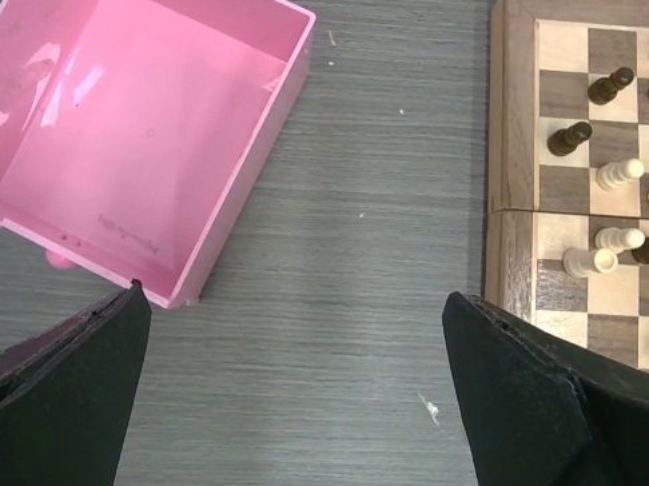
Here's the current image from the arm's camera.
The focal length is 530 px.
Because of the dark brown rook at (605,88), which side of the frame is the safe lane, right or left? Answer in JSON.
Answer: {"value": "left"}
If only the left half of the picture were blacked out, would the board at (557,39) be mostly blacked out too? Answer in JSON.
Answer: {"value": "no"}
